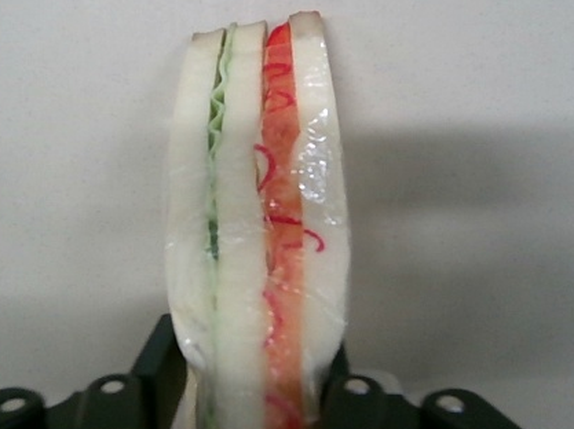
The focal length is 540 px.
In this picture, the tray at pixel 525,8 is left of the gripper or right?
right
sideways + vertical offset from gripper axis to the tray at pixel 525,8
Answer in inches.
right by 3.8, up by 4.1
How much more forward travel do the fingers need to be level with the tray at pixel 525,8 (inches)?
1.7
